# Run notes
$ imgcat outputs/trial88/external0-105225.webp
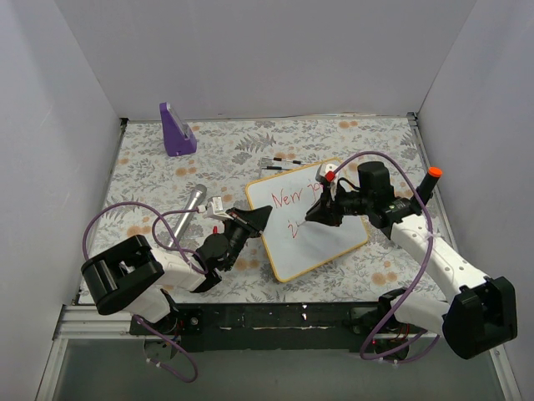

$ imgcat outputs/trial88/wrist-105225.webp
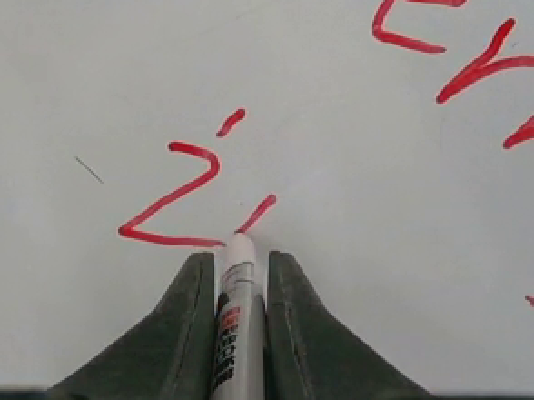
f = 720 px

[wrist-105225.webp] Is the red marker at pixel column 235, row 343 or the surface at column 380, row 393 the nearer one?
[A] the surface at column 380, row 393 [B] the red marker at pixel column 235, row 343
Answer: A
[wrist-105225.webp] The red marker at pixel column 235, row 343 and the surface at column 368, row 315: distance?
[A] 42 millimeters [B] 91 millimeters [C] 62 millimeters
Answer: B
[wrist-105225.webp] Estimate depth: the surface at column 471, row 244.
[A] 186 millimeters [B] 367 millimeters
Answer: A
